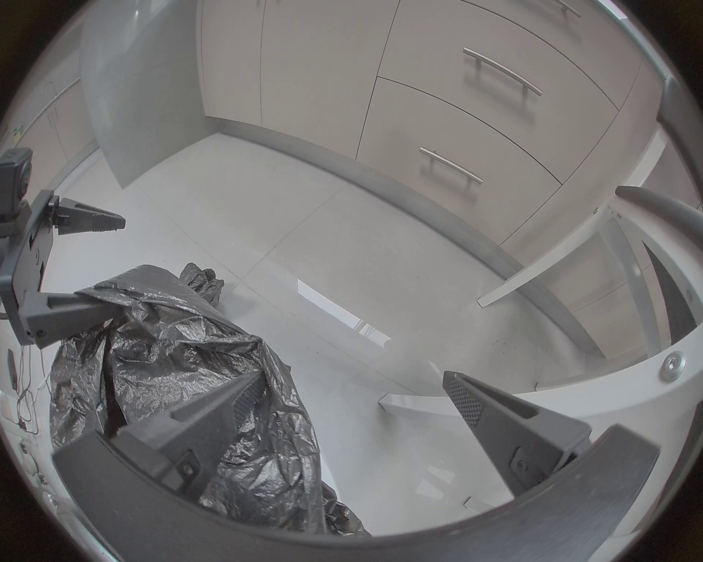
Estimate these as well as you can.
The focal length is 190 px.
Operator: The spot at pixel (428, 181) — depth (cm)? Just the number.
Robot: 41.3
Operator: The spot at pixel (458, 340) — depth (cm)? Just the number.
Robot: 39.7
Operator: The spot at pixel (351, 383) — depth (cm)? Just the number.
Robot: 31.5
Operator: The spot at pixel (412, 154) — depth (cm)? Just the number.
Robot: 38.4
